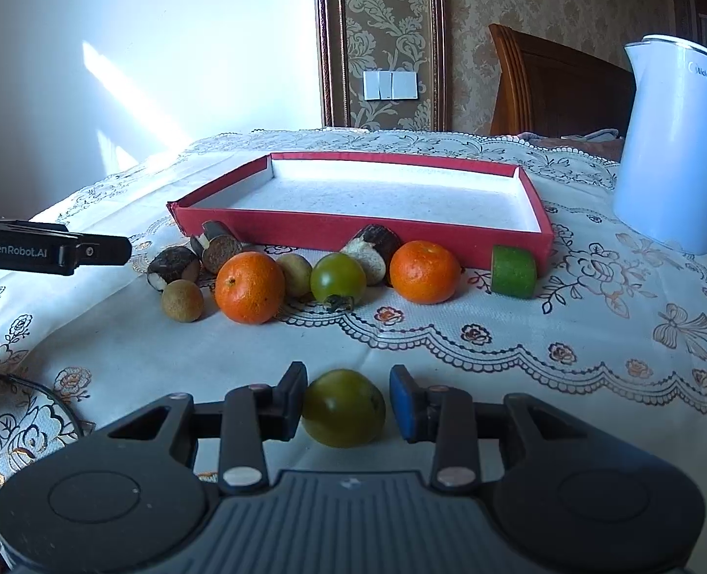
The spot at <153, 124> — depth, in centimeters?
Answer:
86.8 centimeters
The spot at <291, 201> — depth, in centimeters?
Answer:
38.3 centimeters
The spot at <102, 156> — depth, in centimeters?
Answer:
84.7 centimeters
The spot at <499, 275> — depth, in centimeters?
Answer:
22.0 centimeters
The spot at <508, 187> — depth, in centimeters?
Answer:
38.2 centimeters
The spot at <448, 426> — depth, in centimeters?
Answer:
7.5 centimeters
